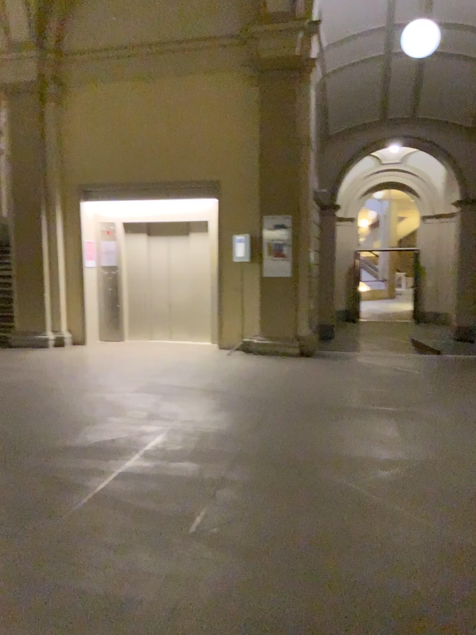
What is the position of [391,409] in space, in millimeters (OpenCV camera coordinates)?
(1426, 910, 4875)

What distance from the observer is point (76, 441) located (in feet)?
13.2

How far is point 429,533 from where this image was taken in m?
2.69

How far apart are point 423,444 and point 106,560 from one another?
255 centimetres

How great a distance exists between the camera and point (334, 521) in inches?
111

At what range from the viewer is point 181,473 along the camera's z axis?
11.3 feet

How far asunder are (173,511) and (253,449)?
1.09 m

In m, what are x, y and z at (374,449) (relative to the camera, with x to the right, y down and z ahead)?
(1.01, 1.02, 3.88)

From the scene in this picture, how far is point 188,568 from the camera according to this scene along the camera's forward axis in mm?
2385

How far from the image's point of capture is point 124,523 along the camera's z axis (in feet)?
9.12

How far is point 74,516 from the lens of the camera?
2.86 metres

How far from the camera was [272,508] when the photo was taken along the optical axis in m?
2.95

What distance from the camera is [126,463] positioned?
3.60 metres

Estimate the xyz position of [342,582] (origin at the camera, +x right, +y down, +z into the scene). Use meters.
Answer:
(0.45, 1.17, 2.28)

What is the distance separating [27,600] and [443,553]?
187 cm
